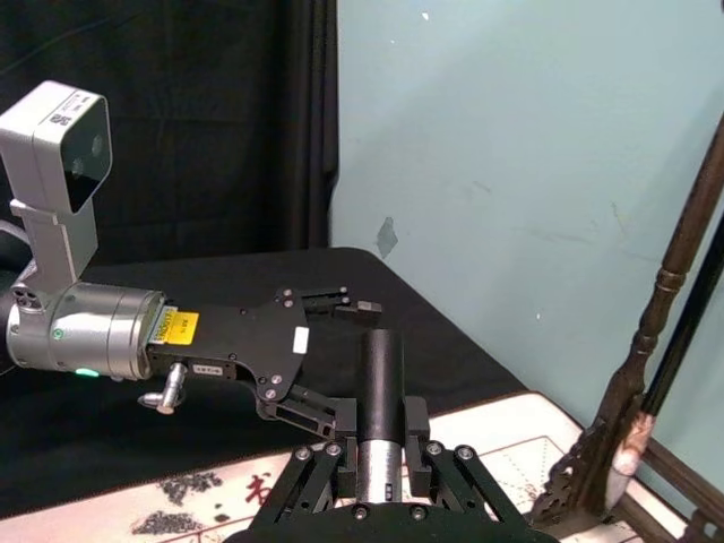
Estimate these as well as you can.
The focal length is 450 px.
Input: What is the depth value of the held marker seen at [381, 375]? A rough figure will do. Answer in a sentence.
Output: From the viewpoint of this photo, the held marker seen at [381, 375] is 17 cm away.
Input: How much farther off is the surface at [548, 232] than the surface at [158, 428]? A rough figure will do. Answer in a sentence.
Output: Depth-wise, the surface at [548, 232] exceeds the surface at [158, 428] by 8 cm.
Input: Pick the nearer of the surface at [367, 156] and the surface at [377, 310]. Answer in a sentence.
Output: For the surface at [367, 156] versus the surface at [377, 310], closer to the camera is the surface at [377, 310].
Input: depth of the surface at [319, 43]
A rough figure will do. Answer in a sentence.
Output: The camera is separated from the surface at [319, 43] by 78 cm.
Input: farther from camera: the surface at [42, 100] than the surface at [232, 76]?
Output: No
